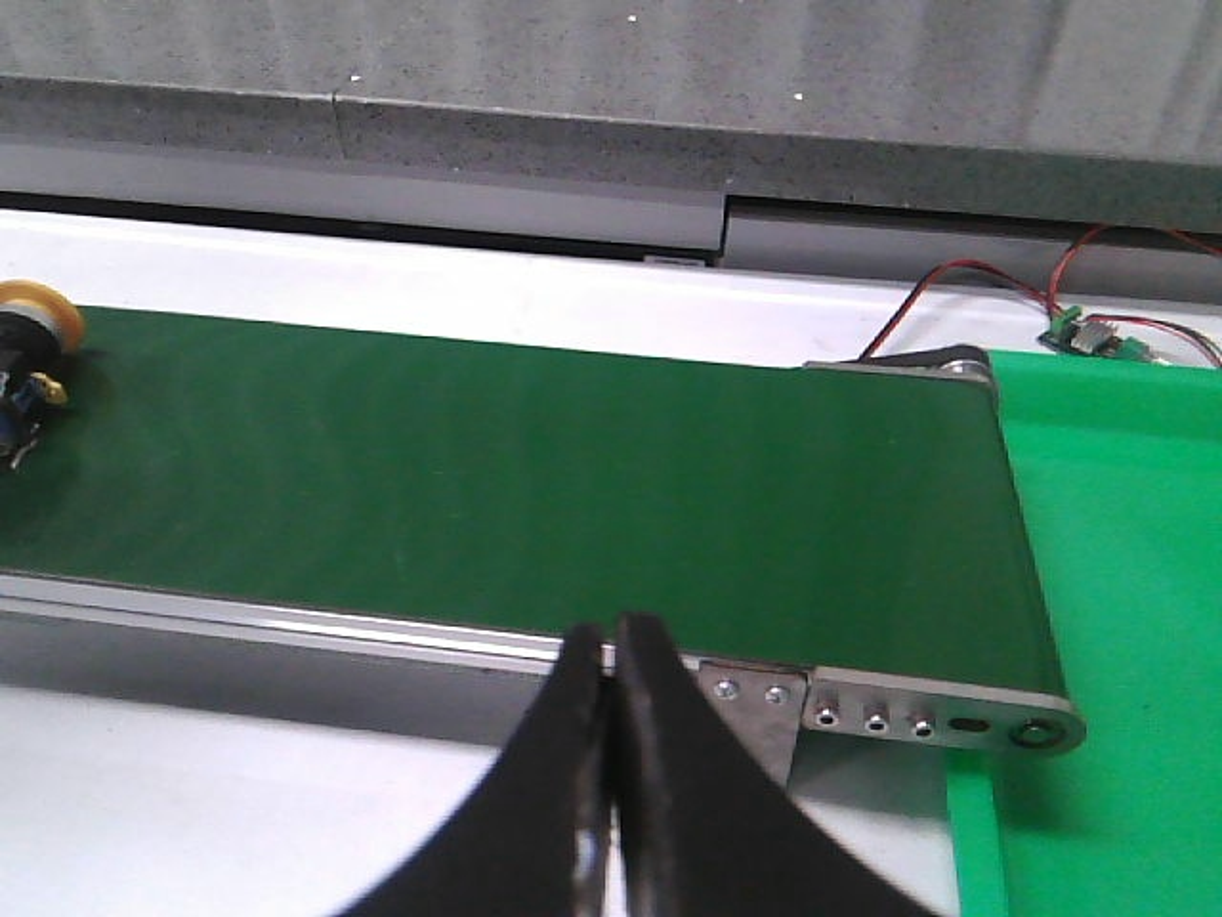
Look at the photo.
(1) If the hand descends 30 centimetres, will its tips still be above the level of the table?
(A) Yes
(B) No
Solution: B
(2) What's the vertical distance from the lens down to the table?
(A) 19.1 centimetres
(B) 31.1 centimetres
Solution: B
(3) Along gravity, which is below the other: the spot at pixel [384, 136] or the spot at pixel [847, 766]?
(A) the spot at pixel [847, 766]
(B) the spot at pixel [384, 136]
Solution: A
